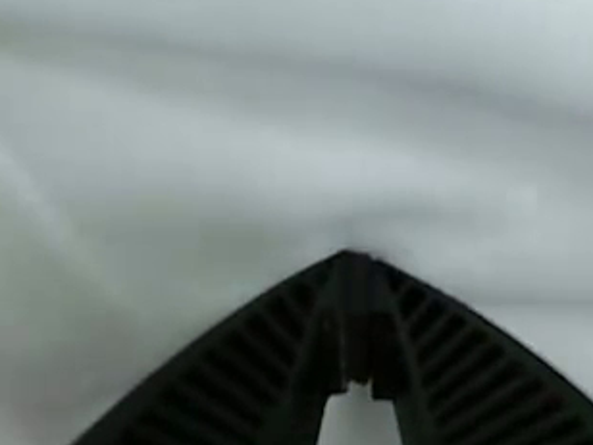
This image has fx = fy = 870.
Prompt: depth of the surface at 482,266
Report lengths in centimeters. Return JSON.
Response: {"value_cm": 15.4}

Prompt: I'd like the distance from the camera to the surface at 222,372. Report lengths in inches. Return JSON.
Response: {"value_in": 4.6}

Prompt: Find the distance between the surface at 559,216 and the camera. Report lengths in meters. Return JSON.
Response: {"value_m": 0.151}

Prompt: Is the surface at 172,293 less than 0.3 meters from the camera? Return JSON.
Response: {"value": true}

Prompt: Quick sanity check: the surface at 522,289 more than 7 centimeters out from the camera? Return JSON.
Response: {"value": true}

